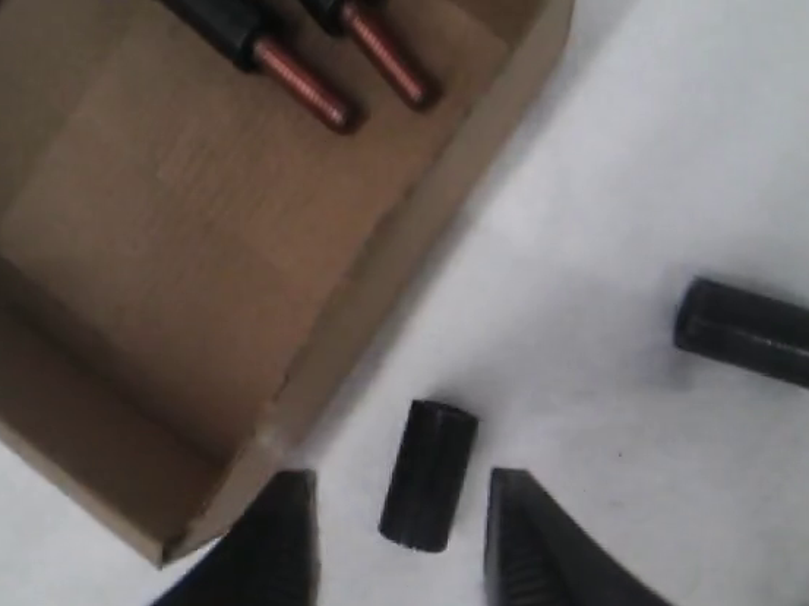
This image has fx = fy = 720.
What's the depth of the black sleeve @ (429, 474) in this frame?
~17.1 cm
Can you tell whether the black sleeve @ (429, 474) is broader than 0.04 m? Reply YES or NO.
NO
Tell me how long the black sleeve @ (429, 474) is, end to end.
~3.5 cm
